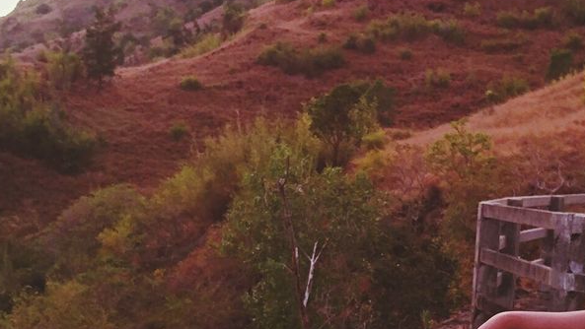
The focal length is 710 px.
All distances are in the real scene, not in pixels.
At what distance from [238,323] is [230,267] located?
51.7 inches

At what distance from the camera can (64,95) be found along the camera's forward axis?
27.0m

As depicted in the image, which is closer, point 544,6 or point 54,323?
point 54,323

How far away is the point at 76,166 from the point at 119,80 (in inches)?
293

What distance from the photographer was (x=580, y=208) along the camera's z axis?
1087cm

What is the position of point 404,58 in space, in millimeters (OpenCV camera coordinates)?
(4698, -4373, 29490)

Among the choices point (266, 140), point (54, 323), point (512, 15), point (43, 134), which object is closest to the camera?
point (54, 323)

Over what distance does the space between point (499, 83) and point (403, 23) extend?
288 inches

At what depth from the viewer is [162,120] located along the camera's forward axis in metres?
26.0

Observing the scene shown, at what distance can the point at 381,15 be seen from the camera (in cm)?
3326

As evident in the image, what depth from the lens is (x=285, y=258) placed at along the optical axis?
28.0 ft

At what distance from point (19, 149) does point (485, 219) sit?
764 inches

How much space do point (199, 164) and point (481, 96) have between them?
12509 mm

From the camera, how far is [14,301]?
13.6 m

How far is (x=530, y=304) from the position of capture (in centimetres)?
788

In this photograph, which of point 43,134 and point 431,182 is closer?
point 431,182

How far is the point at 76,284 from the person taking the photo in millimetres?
12944

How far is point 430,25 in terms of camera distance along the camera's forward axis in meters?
31.5

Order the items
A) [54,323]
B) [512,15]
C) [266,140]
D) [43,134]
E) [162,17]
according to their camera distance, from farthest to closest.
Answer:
[162,17]
[512,15]
[43,134]
[266,140]
[54,323]

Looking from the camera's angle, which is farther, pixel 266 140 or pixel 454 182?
pixel 266 140

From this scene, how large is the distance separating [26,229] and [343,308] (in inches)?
541

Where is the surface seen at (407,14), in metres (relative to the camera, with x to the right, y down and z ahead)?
(5.32, -6.83, 32.63)

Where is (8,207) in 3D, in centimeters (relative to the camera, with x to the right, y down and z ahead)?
(-798, 128, 2140)
